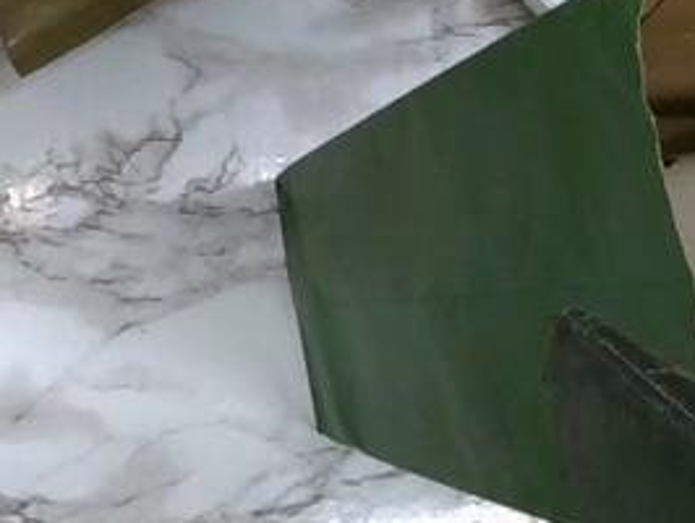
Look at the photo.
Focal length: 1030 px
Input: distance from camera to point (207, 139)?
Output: 42.6 centimeters or so.
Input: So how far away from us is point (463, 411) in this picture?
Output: 27.6 centimeters or so.
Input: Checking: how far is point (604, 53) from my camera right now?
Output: About 18.4 centimeters from the camera.
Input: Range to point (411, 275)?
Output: About 29.2 centimeters.
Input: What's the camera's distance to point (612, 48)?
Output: Maybe 18.2 centimeters.
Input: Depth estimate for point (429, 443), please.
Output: Its depth is about 30.5 centimeters.
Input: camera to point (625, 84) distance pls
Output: Somewhere near 18.0 centimeters.
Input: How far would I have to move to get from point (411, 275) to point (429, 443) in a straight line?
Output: Best guess: 5.1 centimeters.
